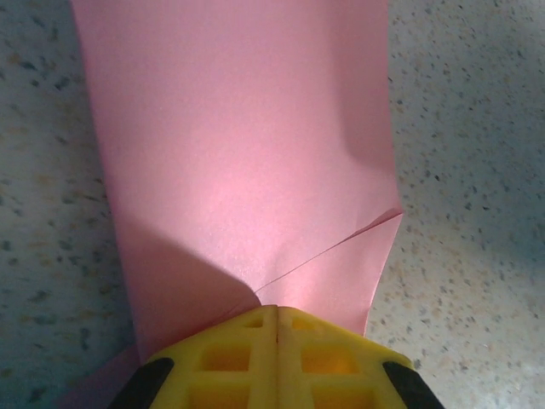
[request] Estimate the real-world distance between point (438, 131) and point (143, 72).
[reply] About 12.1 cm
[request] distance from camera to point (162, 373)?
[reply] About 6.0 cm
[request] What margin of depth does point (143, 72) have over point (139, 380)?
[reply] About 3.2 cm
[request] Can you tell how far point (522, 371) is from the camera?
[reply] About 13.9 cm
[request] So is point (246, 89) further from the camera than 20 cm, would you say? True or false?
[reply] False
